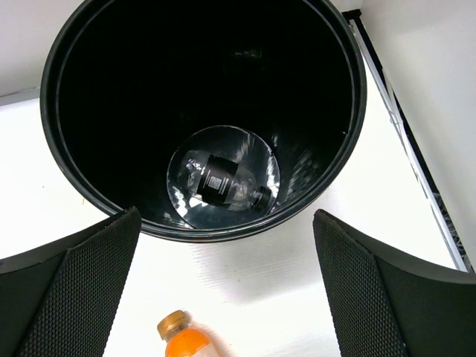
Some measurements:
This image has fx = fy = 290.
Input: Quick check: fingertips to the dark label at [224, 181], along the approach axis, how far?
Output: 0.17 metres
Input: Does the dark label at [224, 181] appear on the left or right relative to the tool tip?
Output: left
